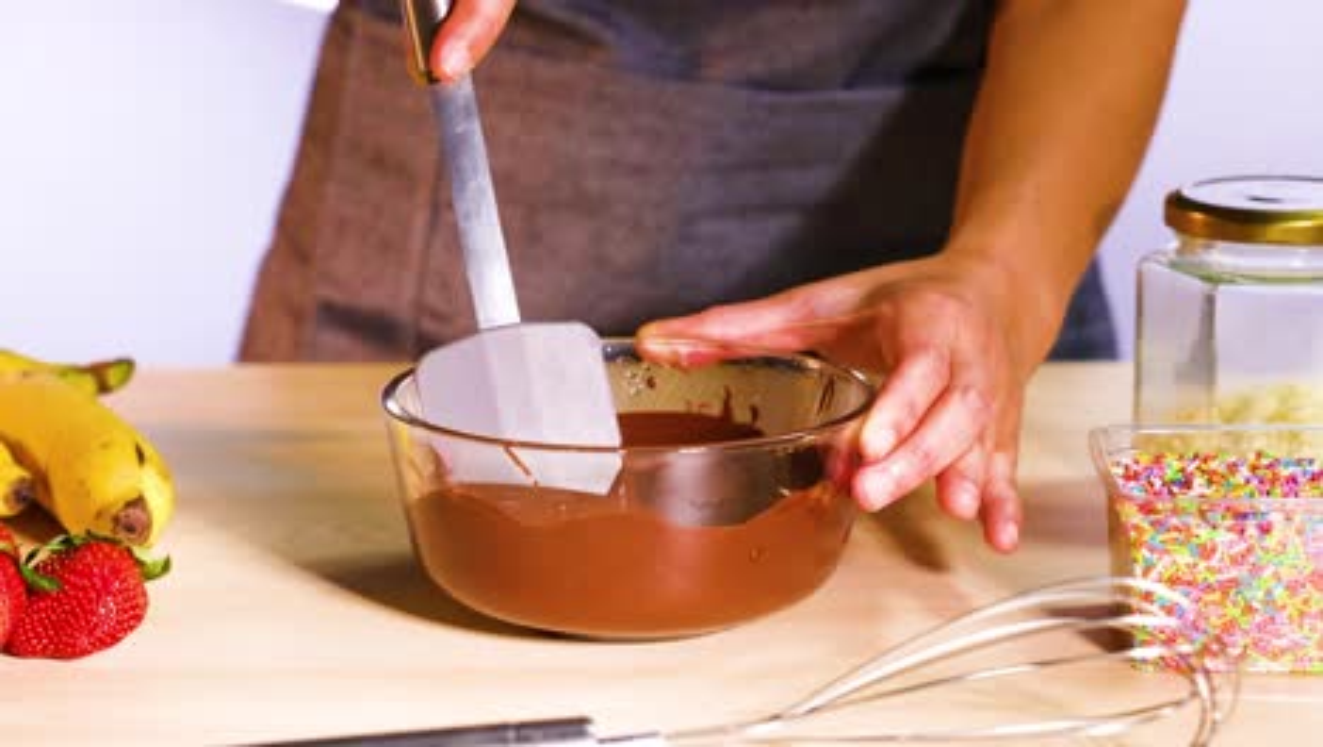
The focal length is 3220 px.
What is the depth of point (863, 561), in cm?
122.5
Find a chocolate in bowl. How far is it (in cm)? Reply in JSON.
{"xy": [662, 510], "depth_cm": 109.3}
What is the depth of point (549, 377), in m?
1.16
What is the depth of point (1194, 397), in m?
1.24
